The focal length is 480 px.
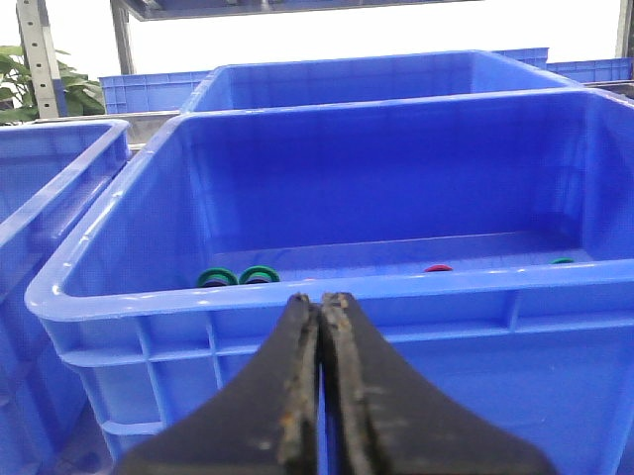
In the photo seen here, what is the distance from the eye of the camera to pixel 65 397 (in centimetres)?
32.2

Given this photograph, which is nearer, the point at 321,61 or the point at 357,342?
the point at 357,342

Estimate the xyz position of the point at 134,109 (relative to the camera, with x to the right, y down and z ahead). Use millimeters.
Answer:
(-569, -329, 1513)

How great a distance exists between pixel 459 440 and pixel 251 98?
2.564 feet

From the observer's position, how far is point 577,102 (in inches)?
19.10

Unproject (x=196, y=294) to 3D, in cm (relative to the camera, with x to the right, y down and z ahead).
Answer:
(-5.2, 3.4, 20.7)

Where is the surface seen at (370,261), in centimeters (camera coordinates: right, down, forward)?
(5.7, 4.9, 51.8)

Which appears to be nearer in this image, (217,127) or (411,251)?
(217,127)

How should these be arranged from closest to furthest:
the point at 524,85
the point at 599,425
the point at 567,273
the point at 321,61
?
the point at 567,273, the point at 599,425, the point at 524,85, the point at 321,61

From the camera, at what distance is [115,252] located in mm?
287

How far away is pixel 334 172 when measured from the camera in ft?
1.679

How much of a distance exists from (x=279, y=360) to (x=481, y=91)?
73.6 centimetres

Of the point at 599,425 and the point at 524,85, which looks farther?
the point at 524,85

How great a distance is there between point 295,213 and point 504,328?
0.333 metres

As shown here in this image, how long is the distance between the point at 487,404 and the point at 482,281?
0.077 meters

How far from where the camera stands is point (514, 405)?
0.246 m

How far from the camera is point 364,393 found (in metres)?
0.073

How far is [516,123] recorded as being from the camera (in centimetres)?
49.8

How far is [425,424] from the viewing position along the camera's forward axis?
65mm

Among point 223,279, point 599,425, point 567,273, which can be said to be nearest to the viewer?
point 567,273

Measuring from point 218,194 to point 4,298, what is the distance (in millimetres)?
265

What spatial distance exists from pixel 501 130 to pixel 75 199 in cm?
39.9

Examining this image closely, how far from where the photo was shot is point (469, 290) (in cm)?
20.4
